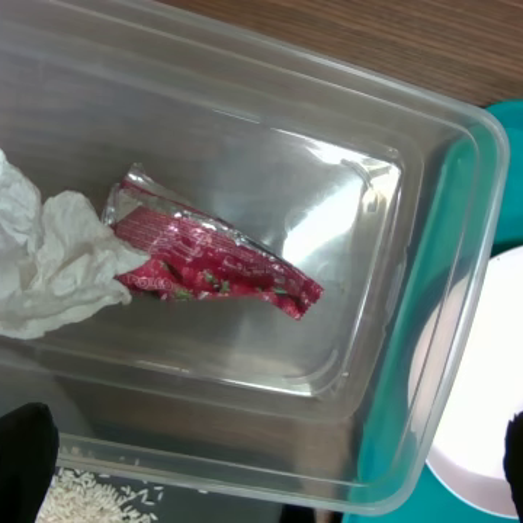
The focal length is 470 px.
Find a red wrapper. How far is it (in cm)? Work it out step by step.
Location: (209, 263)
Endpoints: (180, 298), (228, 224)
Apparent size = √((228 − 180)² + (298 − 224)²) = 88 px
Real size ≈ 5.0 cm
Depth = focal length × real size ÷ apparent size = 470 × 5.0 ÷ 88 = 26.7 cm
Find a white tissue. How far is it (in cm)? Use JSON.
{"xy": [54, 256], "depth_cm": 23.8}
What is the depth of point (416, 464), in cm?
20.9
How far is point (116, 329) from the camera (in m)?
0.291
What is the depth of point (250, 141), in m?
0.287
